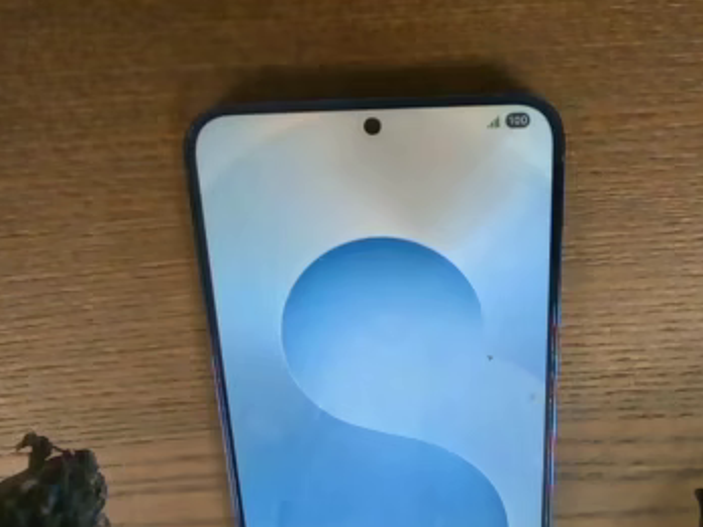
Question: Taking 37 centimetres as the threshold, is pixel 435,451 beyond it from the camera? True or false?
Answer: false

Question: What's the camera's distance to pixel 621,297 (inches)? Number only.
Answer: 5.8

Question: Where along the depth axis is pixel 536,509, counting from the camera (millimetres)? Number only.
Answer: 153

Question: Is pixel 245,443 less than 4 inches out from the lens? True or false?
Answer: false

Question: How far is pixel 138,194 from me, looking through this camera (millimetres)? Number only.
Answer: 148

